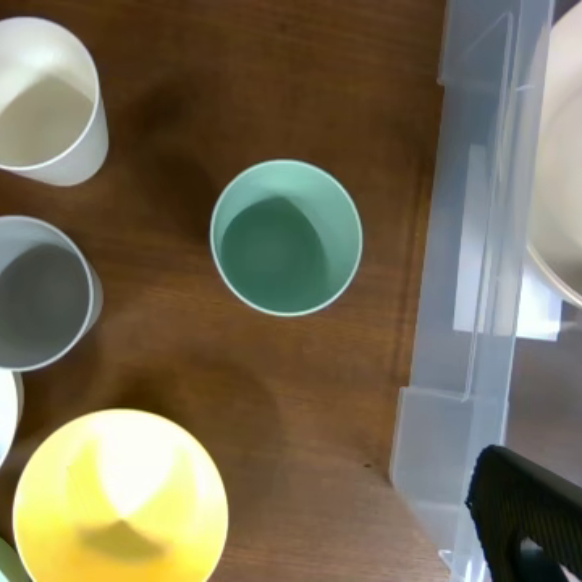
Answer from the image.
Q1. Based on the image, should the gripper go left or right to approach the grey cup at x=15, y=291?
A1. left

Q2. is the green cup at x=285, y=235 close enough for the fingertips if they can only reach 5 inches?
A2. No

Q3. In the picture, does the path from the yellow bowl at x=118, y=495 to the white cup at x=25, y=97 go down or up?
A3. up

Q4. In the wrist camera image, does the yellow bowl at x=118, y=495 need to be moved right or left to be at the grey cup at x=15, y=291?
A4. left

Q5. In the image, should the grey cup at x=15, y=291 move up or down to reach the white cup at x=25, y=97?
A5. up

Q6. Should the robot shift its gripper right or left to make more space between the gripper and the white cup at x=25, y=97?
A6. right

